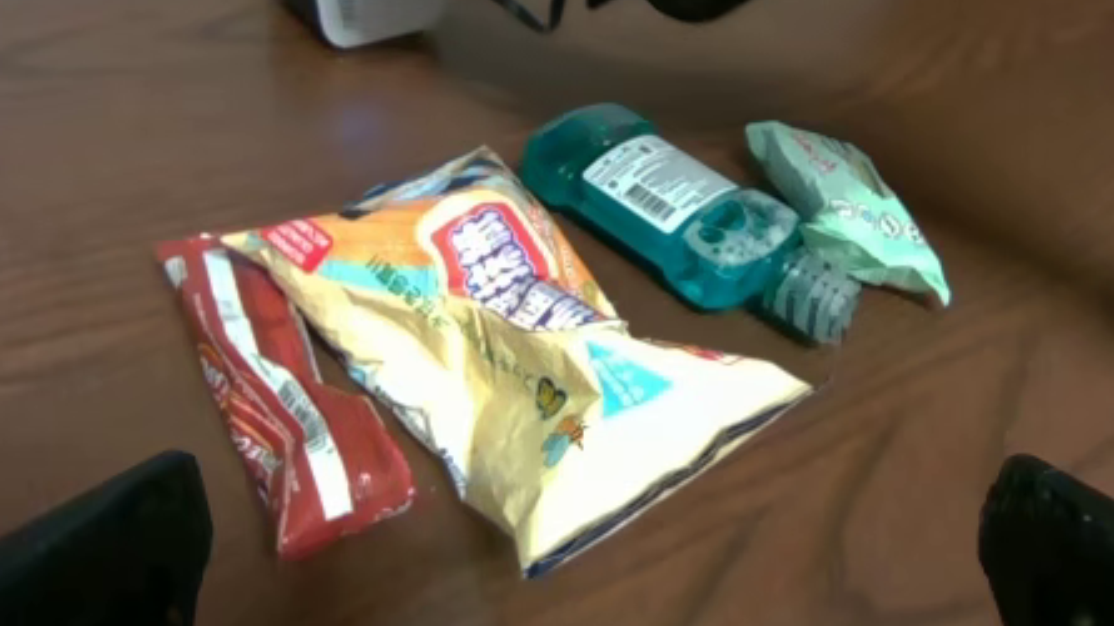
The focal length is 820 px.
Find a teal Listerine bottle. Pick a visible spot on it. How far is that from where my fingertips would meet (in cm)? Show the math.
Where the fingertips would meet: at (580, 499), depth ≈ 9.5 cm
Teal Listerine bottle: at (702, 226), depth ≈ 36.7 cm
Forward = object depth - fingertip depth = 36.7 - 9.5 = 27.2 cm
Right of the fingertips ≈ 5.2 cm
Down from the fingertips ≈ -2.7 cm
Total distance = √(forward² + right² + down²) = √(27.2² + 5.2² + (-2.7)²) = 27.8 cm
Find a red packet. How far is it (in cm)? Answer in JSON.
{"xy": [324, 461], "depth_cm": 25.7}
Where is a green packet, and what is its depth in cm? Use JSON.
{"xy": [859, 231], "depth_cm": 37.9}
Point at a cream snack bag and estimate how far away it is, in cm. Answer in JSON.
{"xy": [574, 419], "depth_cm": 24.2}
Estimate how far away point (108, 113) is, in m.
0.437
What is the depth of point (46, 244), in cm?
35.7
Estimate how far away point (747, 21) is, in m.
0.637
